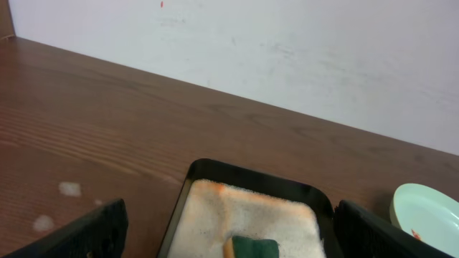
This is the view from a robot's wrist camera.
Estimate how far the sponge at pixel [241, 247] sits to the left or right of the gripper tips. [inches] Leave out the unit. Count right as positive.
0.4
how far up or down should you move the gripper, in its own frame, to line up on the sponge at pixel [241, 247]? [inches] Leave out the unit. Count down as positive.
5.4
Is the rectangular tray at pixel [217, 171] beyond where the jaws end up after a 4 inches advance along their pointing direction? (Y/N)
Y
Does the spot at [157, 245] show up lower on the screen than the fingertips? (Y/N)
Y
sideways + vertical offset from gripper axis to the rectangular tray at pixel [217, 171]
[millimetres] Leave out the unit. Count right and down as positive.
[-17, 118]
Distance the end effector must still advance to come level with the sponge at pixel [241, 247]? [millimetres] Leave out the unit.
86
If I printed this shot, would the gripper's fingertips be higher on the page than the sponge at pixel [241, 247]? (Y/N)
Y
